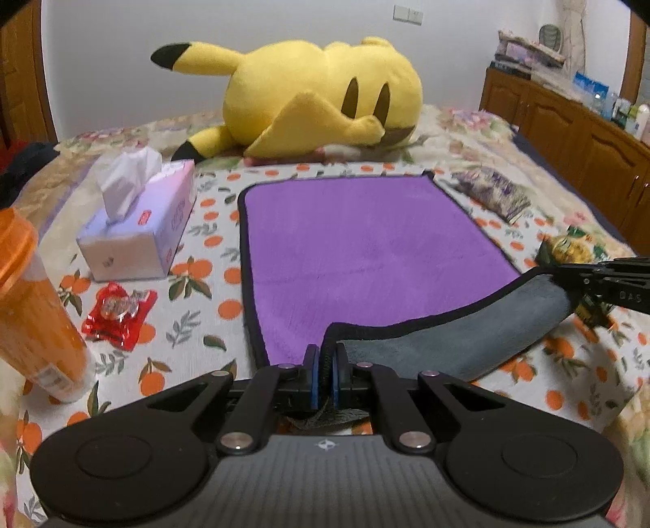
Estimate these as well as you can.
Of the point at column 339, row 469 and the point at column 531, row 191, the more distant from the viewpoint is the point at column 531, row 191.
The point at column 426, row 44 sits forty-seven inches from the camera.
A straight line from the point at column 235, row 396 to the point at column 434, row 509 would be three inches long.
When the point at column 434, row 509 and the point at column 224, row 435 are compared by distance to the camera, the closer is the point at column 434, row 509.
